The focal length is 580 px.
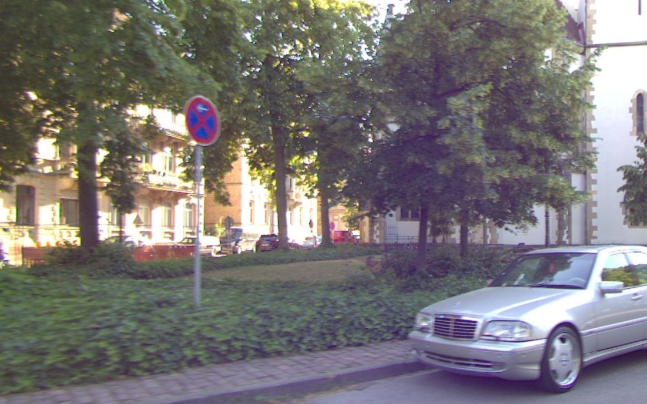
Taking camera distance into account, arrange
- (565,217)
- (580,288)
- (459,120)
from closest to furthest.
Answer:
(580,288), (459,120), (565,217)

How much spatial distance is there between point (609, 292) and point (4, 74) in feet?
47.9

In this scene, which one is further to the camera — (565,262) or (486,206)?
(486,206)

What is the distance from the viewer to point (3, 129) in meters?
15.3

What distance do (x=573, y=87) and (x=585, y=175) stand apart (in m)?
24.1

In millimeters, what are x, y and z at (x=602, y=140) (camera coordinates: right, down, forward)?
(16385, -3583, 32078)

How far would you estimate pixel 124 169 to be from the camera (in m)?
16.2

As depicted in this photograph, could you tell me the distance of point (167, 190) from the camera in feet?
156

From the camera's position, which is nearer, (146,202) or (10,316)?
(10,316)

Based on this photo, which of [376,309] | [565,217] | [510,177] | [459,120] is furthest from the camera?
[565,217]

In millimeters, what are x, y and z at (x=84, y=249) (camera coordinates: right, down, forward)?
(-6463, 1273, 17327)

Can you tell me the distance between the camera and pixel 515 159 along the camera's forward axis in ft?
31.4

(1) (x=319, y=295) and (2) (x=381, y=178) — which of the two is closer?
(1) (x=319, y=295)

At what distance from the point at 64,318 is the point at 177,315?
1.13 m

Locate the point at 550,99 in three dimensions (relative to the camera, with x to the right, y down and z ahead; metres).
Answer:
(4.54, -1.99, 11.08)

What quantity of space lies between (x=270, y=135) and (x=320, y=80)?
1968 cm

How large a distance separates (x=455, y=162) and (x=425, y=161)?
2.50ft

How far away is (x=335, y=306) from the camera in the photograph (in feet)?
26.1

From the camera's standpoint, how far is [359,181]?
36.0 feet

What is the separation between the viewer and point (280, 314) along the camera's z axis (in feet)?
24.3

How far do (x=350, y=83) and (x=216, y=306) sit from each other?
20.0ft

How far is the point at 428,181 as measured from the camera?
1005cm

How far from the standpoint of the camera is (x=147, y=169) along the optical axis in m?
46.3
